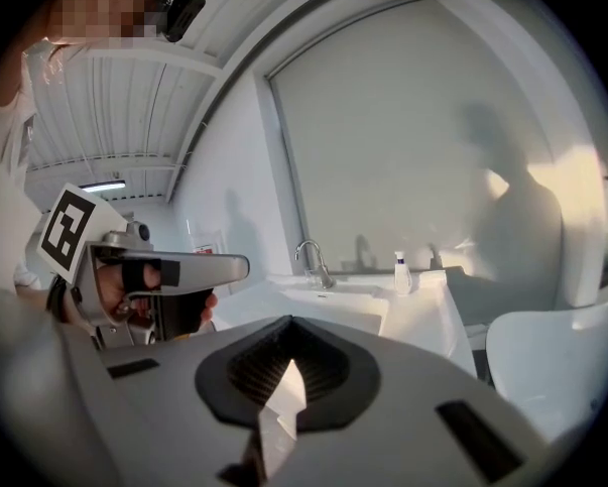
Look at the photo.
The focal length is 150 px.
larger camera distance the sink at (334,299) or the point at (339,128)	the point at (339,128)
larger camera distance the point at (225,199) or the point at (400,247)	the point at (225,199)
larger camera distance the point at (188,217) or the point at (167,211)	the point at (167,211)
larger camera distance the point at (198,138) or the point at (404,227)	the point at (198,138)
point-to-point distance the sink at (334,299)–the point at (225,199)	125.8 centimetres
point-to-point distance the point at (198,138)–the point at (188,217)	129.7 centimetres
